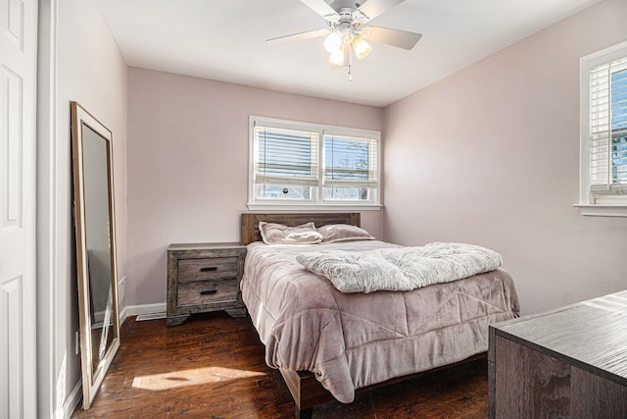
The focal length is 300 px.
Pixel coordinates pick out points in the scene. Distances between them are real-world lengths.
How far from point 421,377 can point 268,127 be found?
3.00m

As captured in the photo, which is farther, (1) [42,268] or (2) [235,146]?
(2) [235,146]

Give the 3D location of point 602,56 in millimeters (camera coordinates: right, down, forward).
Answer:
(1995, -1053, 2094)

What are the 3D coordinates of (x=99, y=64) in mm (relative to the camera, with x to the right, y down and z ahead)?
(-1577, -1068, 2238)

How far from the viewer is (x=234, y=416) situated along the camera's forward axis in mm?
1649

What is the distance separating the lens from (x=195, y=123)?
3.40 meters

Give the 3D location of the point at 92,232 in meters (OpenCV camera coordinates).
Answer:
(-1.44, 0.15, 1.97)

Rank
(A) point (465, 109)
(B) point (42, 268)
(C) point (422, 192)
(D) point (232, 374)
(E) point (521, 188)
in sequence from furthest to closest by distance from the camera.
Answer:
(C) point (422, 192), (A) point (465, 109), (E) point (521, 188), (D) point (232, 374), (B) point (42, 268)

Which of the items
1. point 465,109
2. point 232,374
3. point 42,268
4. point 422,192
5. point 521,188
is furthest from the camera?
point 422,192

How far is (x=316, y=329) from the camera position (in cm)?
154

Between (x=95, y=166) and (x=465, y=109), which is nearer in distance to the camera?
(x=95, y=166)

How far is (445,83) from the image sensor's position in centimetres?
339

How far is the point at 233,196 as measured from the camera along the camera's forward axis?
356cm

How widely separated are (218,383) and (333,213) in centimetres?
247

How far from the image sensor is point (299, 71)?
3230 millimetres

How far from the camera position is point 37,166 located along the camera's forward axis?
57.3 inches

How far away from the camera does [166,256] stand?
10.8ft

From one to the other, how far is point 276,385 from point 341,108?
3410 mm

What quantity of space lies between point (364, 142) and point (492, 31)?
209 centimetres

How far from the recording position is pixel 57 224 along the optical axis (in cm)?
154

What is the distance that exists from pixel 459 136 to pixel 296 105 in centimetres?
197

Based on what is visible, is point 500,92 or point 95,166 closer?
point 95,166

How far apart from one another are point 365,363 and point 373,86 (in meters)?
3.12
